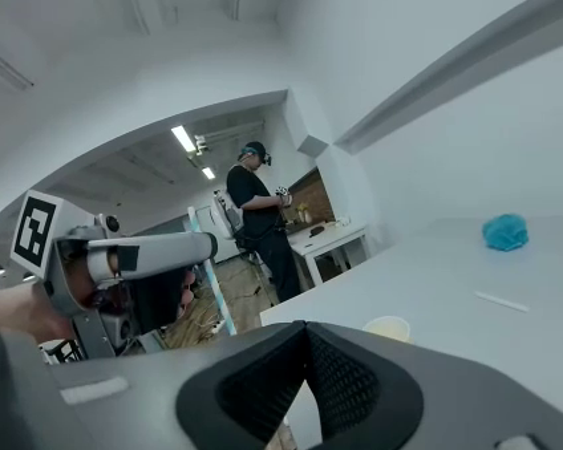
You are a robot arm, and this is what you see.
1. Is the spot at (300, 158) farther from the camera than the spot at (331, 56), or is it the other way around?
the spot at (300, 158)
2. Along the viewing direction, how far away is the spot at (363, 94)?
107.8 cm
3. Let me know the depth of the spot at (404, 193).
123.3 cm
4. The spot at (441, 78): more than 40 cm from the lens or not?
yes
5. Please report the distance between the lens and the spot at (385, 110).
111.8 cm
